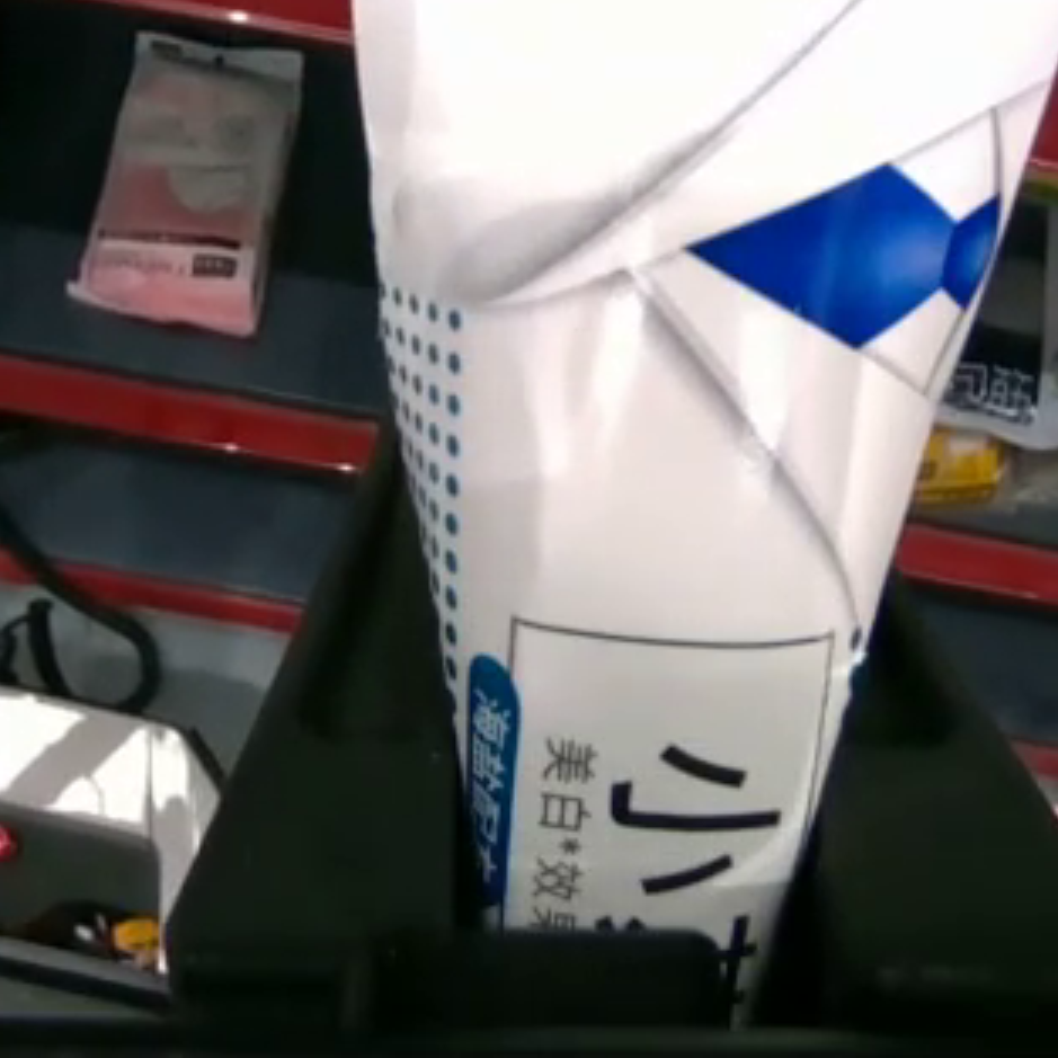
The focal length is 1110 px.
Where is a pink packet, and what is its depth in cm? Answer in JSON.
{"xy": [177, 251], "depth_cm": 72.5}
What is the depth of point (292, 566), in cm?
112.3
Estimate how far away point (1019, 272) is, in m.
0.680
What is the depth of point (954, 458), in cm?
67.3
